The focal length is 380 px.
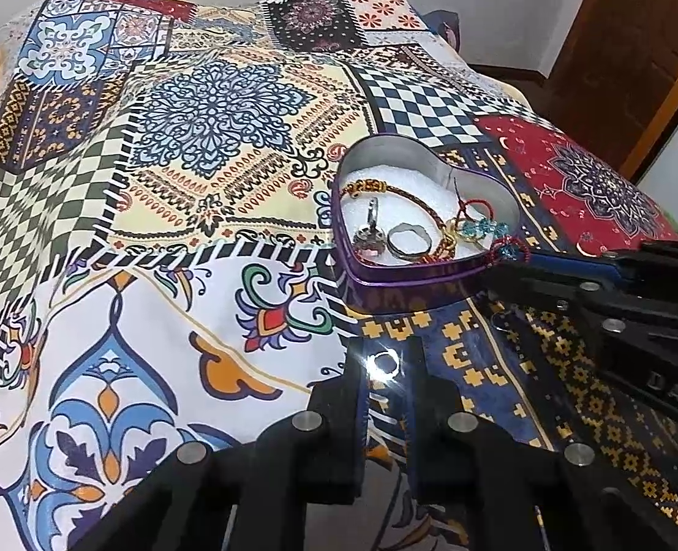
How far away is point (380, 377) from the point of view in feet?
0.506

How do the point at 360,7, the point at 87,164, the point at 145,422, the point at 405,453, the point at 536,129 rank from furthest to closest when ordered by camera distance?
the point at 360,7
the point at 536,129
the point at 87,164
the point at 405,453
the point at 145,422

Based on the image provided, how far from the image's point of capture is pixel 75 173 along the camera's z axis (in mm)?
188

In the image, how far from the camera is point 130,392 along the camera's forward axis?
111 millimetres

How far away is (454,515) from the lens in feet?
0.372

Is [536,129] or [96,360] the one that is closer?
[96,360]

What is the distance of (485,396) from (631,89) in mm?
1929

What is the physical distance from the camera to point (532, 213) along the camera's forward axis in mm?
223

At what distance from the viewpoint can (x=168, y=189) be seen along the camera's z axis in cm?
19.4

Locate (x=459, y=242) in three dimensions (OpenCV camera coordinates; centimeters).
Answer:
(5.8, -1.6, 17.4)

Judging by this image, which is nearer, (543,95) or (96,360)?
(96,360)

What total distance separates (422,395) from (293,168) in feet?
0.554

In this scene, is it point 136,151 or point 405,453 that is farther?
point 136,151

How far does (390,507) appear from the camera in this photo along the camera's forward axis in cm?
10.2

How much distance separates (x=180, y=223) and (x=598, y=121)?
204.8cm

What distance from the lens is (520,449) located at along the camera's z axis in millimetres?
66

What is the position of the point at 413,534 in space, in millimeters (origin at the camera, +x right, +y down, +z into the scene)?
(20, 81, 95)

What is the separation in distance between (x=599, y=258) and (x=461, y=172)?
0.299ft

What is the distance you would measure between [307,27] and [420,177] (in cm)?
48.9

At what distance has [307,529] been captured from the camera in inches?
3.64

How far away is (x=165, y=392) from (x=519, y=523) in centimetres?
11.4

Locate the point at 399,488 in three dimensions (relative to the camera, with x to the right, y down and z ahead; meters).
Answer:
(0.018, 0.071, 0.110)

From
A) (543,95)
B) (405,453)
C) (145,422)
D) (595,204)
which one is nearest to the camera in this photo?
(145,422)
